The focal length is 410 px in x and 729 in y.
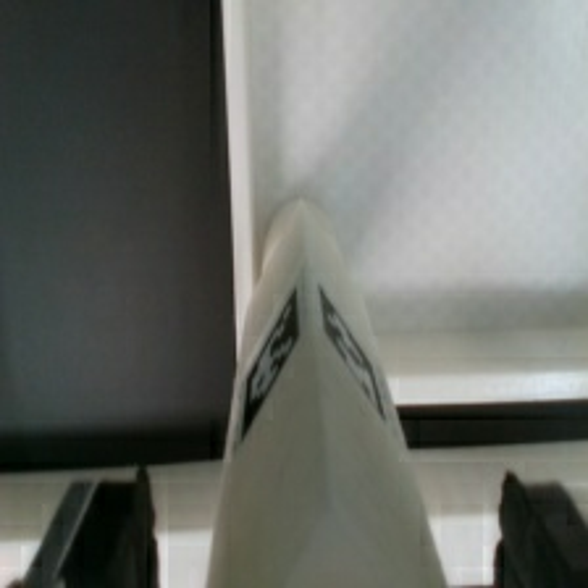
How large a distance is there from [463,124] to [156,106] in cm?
12.6

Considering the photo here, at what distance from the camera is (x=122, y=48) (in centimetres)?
16.5

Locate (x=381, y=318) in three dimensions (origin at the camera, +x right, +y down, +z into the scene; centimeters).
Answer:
(3.8, 0.7, 18.6)

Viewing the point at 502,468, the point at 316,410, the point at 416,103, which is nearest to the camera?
the point at 316,410

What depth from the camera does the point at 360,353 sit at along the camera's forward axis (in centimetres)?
10.9

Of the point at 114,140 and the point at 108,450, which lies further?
the point at 108,450

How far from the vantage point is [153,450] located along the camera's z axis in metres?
0.197

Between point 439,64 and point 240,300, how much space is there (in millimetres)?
96

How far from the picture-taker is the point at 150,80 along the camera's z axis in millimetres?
167

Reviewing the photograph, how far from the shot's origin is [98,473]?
0.649 feet

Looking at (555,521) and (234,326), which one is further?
(234,326)

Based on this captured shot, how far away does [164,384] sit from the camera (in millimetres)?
191

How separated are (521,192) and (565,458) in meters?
0.076

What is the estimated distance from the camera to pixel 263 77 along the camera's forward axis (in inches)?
6.54

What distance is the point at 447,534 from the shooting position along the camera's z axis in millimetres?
175

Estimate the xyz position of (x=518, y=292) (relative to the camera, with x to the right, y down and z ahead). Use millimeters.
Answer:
(97, 1, 184)

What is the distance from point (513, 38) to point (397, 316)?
78 millimetres

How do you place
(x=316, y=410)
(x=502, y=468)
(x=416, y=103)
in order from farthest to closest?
(x=502, y=468) > (x=416, y=103) > (x=316, y=410)

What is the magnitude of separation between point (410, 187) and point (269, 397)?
0.107 meters

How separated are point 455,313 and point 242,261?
97 millimetres

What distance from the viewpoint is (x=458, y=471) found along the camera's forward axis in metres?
0.190

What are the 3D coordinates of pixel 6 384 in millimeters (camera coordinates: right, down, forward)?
(-133, 25, 190)
